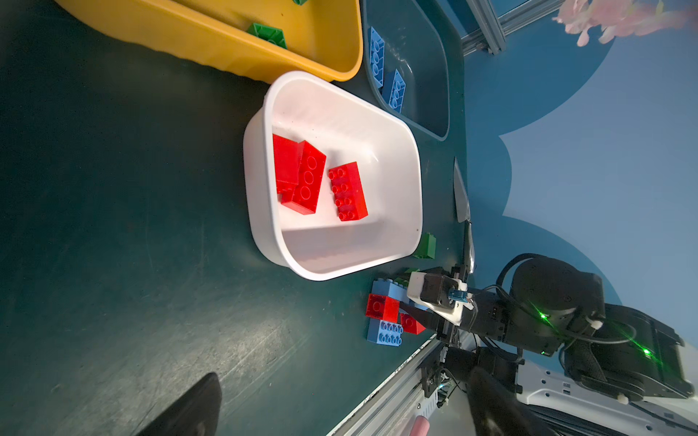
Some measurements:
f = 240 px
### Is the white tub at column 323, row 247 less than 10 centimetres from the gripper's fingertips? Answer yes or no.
no

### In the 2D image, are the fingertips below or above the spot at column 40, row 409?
In the 2D image, the fingertips are above the spot at column 40, row 409.

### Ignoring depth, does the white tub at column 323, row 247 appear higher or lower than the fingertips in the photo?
The white tub at column 323, row 247 is higher in the photo.

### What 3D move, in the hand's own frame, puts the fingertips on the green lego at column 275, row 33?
It's 6.0 centimetres left, 14.4 centimetres up and 21.9 centimetres forward.

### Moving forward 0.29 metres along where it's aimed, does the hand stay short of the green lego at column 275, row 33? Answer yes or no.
no

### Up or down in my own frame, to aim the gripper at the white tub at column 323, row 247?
For pointing at the white tub at column 323, row 247, the required vertical shift in the gripper's frame is down.

